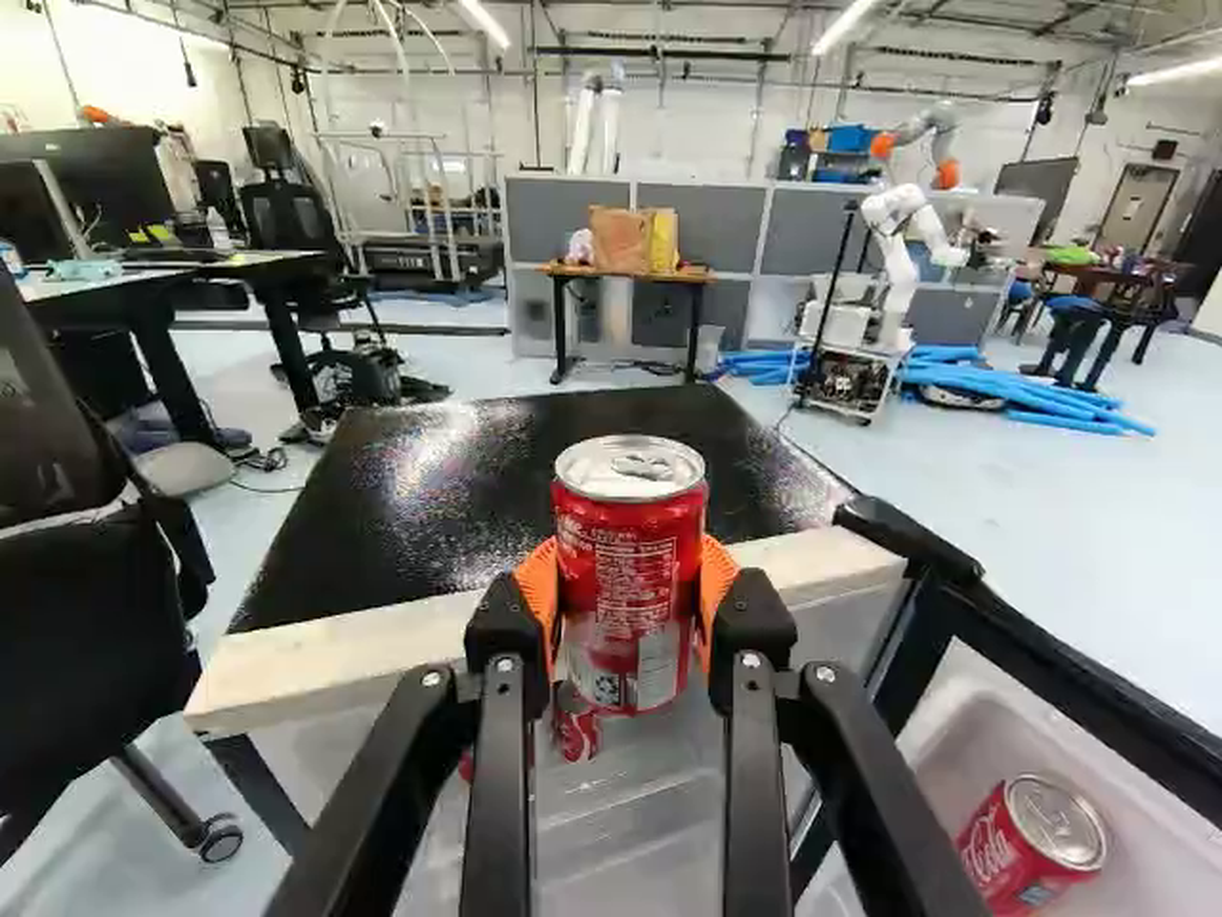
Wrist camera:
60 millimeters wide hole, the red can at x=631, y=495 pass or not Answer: yes
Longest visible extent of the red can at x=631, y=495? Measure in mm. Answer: about 107 millimeters
